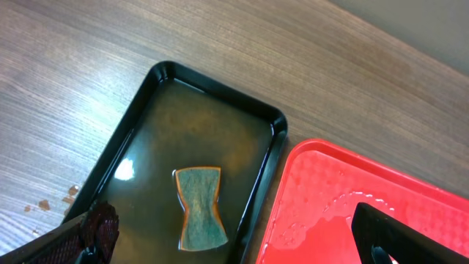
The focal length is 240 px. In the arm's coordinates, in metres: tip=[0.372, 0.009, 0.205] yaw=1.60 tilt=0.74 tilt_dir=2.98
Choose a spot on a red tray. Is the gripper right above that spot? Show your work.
Red tray: at (333, 179)
Spot straight below the gripper: (205, 204)
Gap right in the picture ≈ 0.184 m
Gap up in the picture ≈ 0.035 m
Picture right, in the arm's axes = (cos(yaw), sin(yaw)) = (cos(1.60), sin(1.60)) = (-0.029, 1.000)
Picture up, in the arm's axes = (-sin(yaw), cos(yaw)) = (-1.000, -0.029)
Move = gap right * picture right + gap up * picture up = 0.184 * (-0.029, 1.000) + 0.035 * (-1.000, -0.029) = (-0.040, 0.183) m
Target = tip + move = (0.372, 0.009) + (-0.040, 0.183) = (0.332, 0.192) m
Distance to move = sqrt((-0.040)^2 + 0.183^2) = 0.187 m
Lined up (within 0.02 m)? 0.187 >= 0.02, so no
